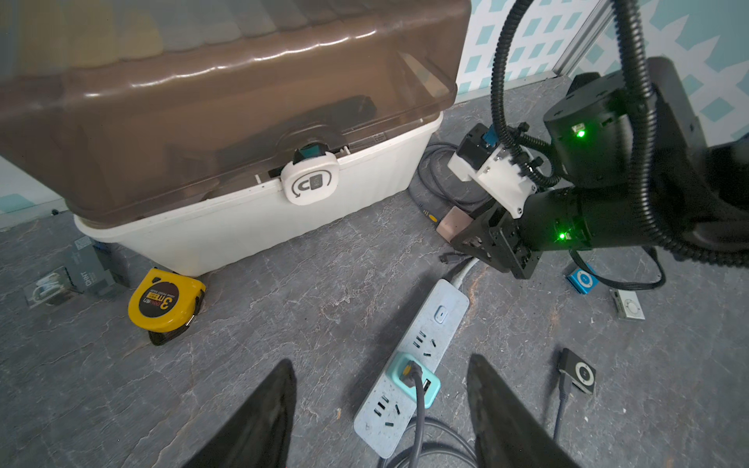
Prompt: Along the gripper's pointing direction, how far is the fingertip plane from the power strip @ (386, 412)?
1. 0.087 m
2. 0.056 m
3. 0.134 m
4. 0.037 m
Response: 1. 0.087 m

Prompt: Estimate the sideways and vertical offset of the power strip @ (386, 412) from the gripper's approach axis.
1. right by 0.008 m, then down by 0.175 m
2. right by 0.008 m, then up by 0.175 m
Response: 1. right by 0.008 m, then down by 0.175 m

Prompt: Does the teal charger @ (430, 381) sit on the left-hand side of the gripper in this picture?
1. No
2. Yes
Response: 1. No

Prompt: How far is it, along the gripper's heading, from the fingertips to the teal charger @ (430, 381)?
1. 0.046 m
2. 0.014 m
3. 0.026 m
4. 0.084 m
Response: 4. 0.084 m

